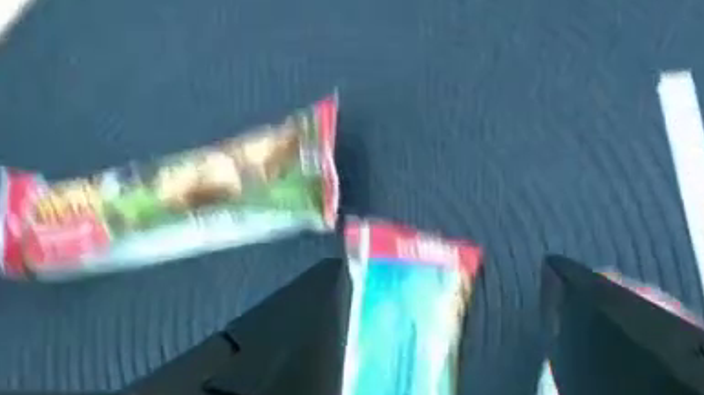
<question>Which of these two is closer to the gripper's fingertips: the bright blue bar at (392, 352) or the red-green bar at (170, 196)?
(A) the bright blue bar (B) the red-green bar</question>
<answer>(A) the bright blue bar</answer>
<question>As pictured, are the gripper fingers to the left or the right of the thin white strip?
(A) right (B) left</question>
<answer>(B) left</answer>
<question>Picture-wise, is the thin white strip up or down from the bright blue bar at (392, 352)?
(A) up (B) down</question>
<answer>(A) up</answer>
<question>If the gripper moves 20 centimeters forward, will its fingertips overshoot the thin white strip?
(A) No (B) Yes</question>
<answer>(B) Yes</answer>
